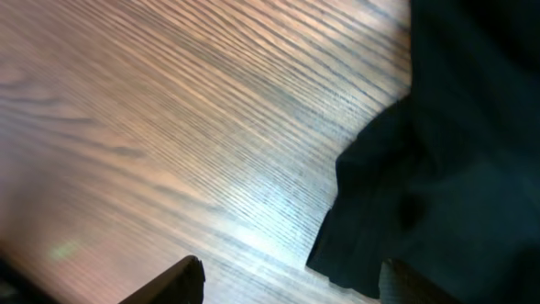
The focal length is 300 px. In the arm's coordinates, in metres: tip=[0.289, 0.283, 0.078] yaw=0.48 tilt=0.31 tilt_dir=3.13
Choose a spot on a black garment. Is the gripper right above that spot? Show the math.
Black garment: at (461, 169)
Where the gripper would land: (331, 182)
Error right in the image ≈ 0.068 m
Error up in the image ≈ 0.015 m
Image right, in the arm's axes = (cos(yaw), sin(yaw)) = (cos(0.48), sin(0.48)) = (0.887, 0.462)
Image up, in the arm's axes = (-sin(yaw), cos(yaw)) = (-0.462, 0.887)
Move = error right × image right + error up × image up = 0.068 × (0.887, 0.462) + 0.015 × (-0.462, 0.887) = (0.053, 0.045) m
New position = tip + move = (0.289, 0.283) + (0.053, 0.045) = (0.342, 0.328) m
Distance to move = √(0.053² + 0.045²) = 0.070 m
Lined up (within 0.02 m)? 0.070 ≥ 0.02, so no
